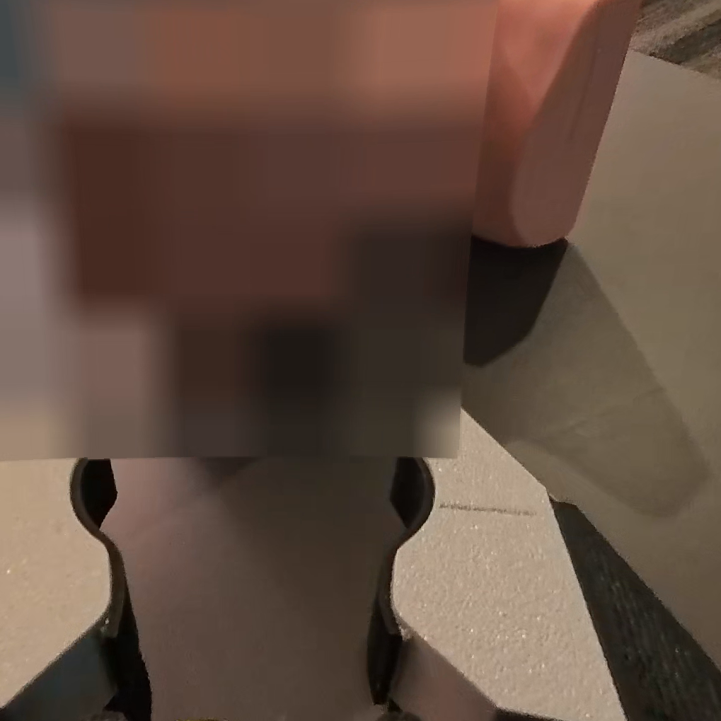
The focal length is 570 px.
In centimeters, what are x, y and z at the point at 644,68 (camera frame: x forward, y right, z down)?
(56.0, 22.6, -23.9)

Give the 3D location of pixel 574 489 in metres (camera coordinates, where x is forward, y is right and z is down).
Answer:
(0.302, 0.102, 0.066)

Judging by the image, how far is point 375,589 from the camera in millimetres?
273

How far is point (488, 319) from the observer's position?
386mm

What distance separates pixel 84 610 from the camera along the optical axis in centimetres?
6.5

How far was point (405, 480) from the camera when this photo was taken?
0.108 meters

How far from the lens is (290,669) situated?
0.820 ft

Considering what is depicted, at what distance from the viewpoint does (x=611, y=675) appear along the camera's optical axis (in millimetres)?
68

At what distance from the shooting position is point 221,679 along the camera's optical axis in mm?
248

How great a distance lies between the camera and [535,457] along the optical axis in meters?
0.315

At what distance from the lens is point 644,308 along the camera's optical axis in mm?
377

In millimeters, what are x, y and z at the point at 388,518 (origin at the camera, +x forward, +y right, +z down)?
(298, 12, 84)
